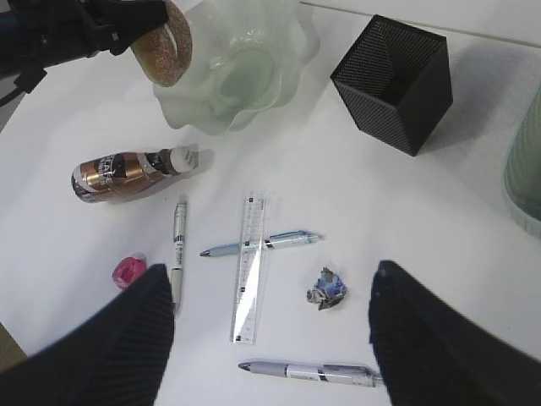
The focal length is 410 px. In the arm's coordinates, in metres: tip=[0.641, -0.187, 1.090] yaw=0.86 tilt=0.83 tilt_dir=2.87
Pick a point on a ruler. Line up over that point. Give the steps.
Ruler: pixel (247, 287)
Spot straight below the gripper: (402, 302)
Error right in the picture ≈ -0.164 m
Error up in the picture ≈ 0.020 m
Picture right, in the arm's axes = (cos(yaw), sin(yaw)) = (cos(0.86), sin(0.86)) = (0.652, 0.758)
Picture up, in the arm's axes = (-sin(yaw), cos(yaw)) = (-0.758, 0.652)
Move = error right × picture right + error up × picture up = -0.164 × (0.652, 0.758) + 0.020 × (-0.758, 0.652) = (-0.122, -0.111) m
Target = tip + move = (0.641, -0.187) + (-0.122, -0.111) = (0.519, -0.298) m
Length of the move = √((-0.122)² + (-0.111)²) = 0.165 m
Lined up to begin with (within 0.02 m)? 0.165 ≥ 0.02, so no
